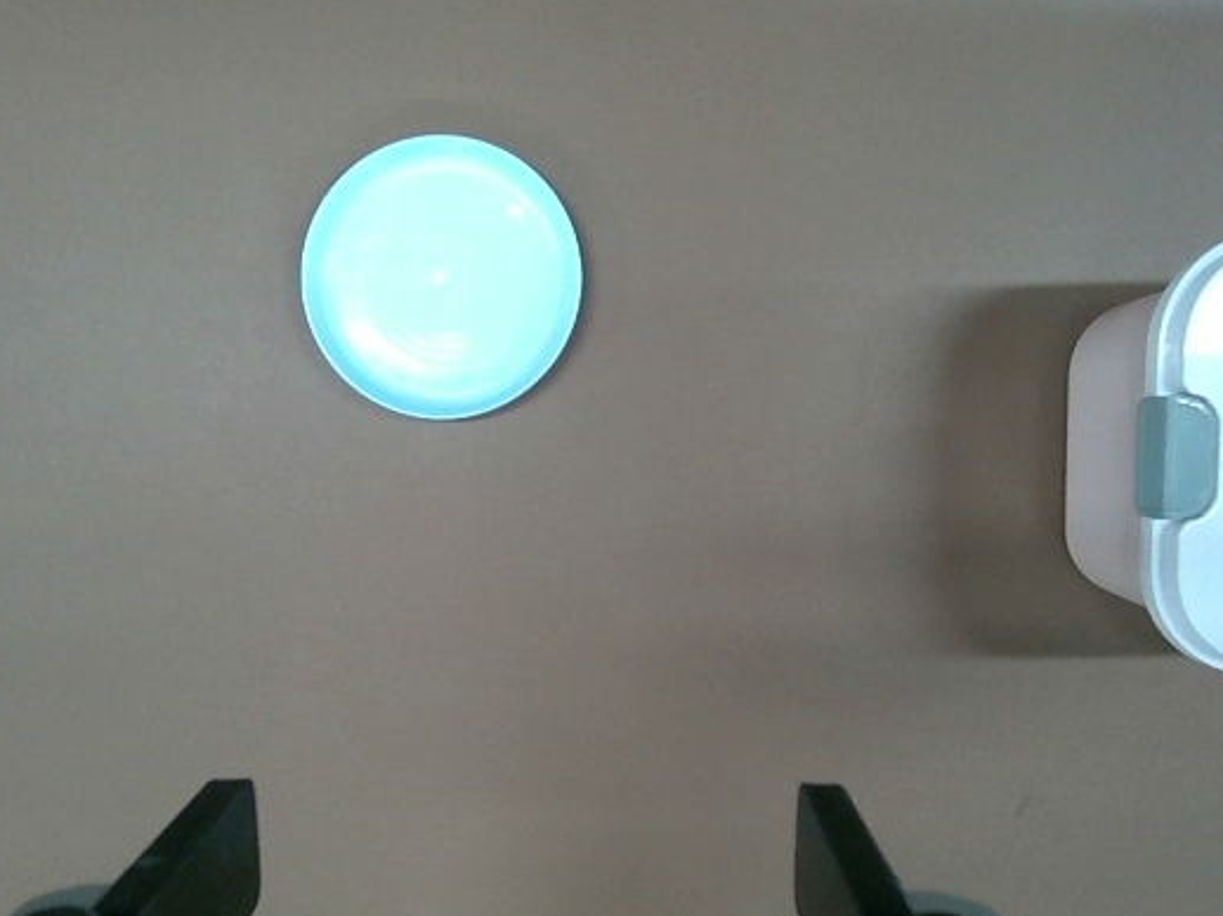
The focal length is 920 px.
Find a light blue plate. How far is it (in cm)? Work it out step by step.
Pixel: (442, 256)
Opposite edges: (441, 135), (441, 419)
Size in pixels = 419 − 135 = 284 px
Physical size ≈ 18.6 cm
Distance from the camera = focal length × physical size ÷ size in pixels = 920 × 18.6 ÷ 284 = 60.3 cm
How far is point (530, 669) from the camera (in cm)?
63.9
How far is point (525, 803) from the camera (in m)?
0.646
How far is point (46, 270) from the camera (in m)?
0.619
